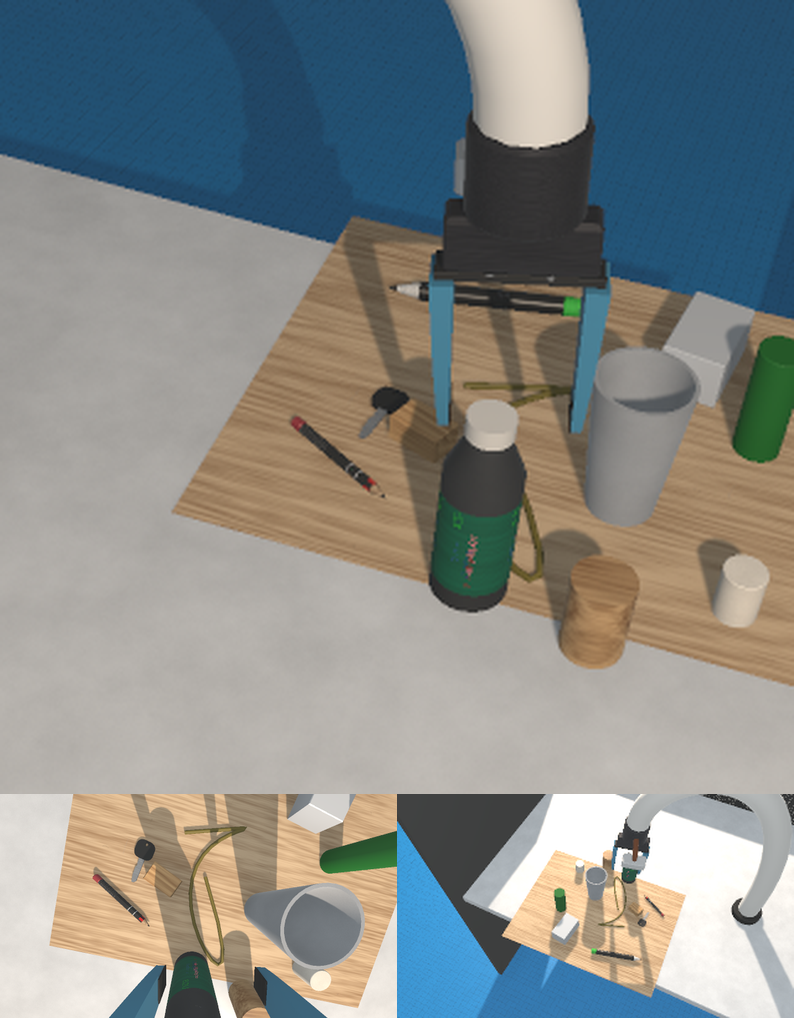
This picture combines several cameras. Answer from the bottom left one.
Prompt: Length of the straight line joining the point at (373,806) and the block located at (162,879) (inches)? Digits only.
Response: 12.1

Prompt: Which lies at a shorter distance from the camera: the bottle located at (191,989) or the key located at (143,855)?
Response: bottle

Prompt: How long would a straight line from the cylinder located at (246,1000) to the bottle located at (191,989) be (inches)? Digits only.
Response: 3.7

